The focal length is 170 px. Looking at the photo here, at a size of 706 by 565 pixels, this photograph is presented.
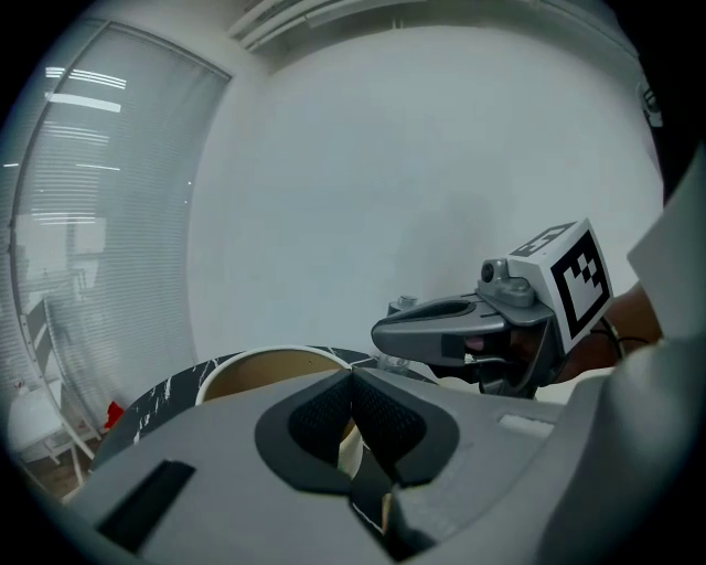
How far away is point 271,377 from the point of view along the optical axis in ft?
0.720

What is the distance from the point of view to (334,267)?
664mm

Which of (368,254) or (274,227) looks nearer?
(368,254)

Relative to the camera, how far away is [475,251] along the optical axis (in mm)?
480

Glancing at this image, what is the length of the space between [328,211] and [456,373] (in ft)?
2.213

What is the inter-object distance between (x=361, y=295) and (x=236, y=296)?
67.3 cm

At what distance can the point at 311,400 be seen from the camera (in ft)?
0.220

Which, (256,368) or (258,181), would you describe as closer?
(256,368)

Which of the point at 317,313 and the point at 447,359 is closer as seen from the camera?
the point at 447,359

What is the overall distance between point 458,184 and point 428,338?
0.614 meters

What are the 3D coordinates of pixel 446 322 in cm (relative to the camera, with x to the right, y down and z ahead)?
(7.1, 3.0, 11.5)

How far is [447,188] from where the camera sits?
49.4 centimetres

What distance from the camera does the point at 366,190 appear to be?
1.956 ft

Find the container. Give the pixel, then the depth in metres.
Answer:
[271,365], 0.221 metres

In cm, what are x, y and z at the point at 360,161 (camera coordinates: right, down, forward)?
(2.9, -49.4, 59.0)

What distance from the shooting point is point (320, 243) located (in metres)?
0.677

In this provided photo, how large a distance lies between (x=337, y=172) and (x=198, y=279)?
3.044 ft

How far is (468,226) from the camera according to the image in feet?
1.584
